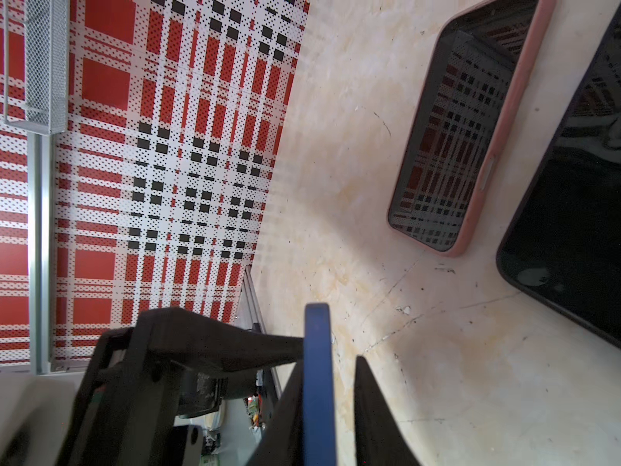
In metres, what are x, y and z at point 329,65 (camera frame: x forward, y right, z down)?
(0.393, 0.031, -0.240)

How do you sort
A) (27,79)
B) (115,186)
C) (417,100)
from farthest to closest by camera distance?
(115,186), (27,79), (417,100)

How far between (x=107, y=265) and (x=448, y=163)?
736 mm

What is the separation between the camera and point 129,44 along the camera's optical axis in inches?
20.20

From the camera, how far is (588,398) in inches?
4.00

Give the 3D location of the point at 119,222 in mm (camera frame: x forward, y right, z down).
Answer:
(612, -423, -23)

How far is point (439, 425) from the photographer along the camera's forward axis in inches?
6.34

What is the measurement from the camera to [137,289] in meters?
0.68

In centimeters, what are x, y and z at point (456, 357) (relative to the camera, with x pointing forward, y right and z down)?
(15.7, 9.0, 7.1)

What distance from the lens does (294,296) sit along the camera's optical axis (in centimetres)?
40.5

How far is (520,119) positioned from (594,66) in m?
0.04

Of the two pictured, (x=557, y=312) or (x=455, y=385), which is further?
(x=455, y=385)

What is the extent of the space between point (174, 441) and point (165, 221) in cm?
58.2

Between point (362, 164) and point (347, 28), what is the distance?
21.0 centimetres

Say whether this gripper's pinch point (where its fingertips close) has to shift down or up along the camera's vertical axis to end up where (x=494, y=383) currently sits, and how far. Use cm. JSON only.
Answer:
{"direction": "down", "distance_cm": 2.7}

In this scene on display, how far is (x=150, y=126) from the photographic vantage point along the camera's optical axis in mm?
568

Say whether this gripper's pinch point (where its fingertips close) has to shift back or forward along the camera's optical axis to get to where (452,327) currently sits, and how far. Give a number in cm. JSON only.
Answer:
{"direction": "forward", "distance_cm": 6.6}

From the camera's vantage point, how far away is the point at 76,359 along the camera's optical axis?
0.69 metres

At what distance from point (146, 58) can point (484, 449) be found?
0.71m

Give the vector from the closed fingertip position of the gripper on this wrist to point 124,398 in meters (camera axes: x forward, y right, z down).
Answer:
(0.017, -0.080, 0.014)

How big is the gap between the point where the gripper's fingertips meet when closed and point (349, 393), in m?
0.18

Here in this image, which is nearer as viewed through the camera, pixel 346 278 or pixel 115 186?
pixel 346 278

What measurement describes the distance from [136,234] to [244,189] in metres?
0.26

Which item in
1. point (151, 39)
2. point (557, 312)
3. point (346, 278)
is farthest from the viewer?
point (151, 39)

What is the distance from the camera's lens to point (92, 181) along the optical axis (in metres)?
0.57

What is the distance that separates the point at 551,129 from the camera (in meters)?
0.12

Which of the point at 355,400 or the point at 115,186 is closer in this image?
the point at 355,400
